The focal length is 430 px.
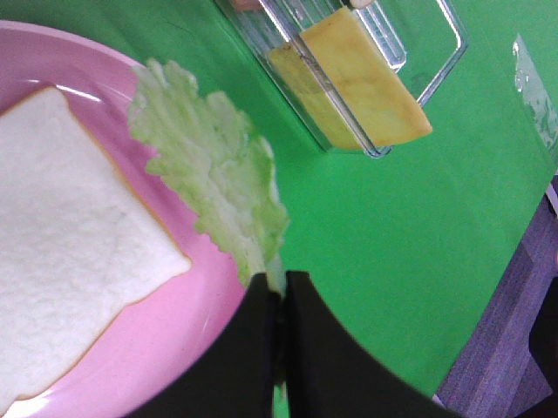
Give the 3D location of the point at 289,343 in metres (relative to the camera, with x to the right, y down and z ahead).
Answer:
(0.003, 0.035, 0.098)

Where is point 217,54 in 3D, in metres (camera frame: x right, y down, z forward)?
(-0.036, -0.082, 0.259)

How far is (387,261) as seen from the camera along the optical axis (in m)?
0.336

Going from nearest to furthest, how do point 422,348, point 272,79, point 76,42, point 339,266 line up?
1. point 76,42
2. point 272,79
3. point 339,266
4. point 422,348

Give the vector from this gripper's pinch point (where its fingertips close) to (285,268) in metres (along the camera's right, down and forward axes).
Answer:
(0.005, 0.021, 0.164)

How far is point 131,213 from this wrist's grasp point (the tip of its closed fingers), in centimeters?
10.8

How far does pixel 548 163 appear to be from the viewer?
47.5cm

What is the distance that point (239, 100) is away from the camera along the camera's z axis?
267mm

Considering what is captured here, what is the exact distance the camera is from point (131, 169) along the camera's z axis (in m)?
0.220

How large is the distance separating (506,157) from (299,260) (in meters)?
0.266

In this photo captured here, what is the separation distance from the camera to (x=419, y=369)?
354 mm

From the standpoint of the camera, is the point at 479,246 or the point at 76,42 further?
the point at 479,246

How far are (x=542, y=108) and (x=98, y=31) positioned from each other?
452 millimetres

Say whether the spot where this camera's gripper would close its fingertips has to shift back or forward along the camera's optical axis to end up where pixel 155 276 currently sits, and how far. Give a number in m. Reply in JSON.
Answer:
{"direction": "forward", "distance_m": 0.089}

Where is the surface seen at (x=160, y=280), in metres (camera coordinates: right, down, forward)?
(-0.057, 0.045, 0.212)

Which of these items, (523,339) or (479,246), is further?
(523,339)

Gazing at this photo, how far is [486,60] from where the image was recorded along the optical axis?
1.353ft

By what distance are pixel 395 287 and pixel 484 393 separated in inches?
63.55

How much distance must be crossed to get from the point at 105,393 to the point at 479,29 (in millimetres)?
420

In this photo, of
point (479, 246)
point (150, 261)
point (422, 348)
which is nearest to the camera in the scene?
point (150, 261)

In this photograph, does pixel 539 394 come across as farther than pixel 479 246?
Yes

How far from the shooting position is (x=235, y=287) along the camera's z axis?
238mm

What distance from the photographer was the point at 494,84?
16.54 inches

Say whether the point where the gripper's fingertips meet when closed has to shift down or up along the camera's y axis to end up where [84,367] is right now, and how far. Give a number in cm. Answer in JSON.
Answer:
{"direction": "down", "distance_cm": 5.4}

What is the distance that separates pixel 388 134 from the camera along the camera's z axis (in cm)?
24.4

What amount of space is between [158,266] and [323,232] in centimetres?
12.8

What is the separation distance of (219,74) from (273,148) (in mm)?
57
